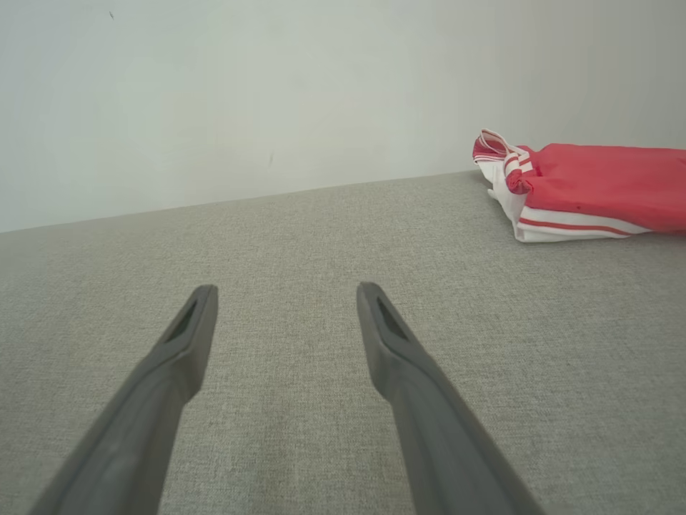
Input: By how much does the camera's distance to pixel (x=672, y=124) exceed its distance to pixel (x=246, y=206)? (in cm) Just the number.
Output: 15.3
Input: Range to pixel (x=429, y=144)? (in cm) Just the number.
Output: 59.2
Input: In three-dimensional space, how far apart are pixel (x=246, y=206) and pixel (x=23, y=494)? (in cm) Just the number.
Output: 34.0
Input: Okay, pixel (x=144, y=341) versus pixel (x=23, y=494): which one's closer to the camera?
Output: pixel (x=23, y=494)
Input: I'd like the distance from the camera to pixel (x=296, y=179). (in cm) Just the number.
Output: 61.1
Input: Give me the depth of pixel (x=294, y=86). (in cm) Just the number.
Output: 54.7
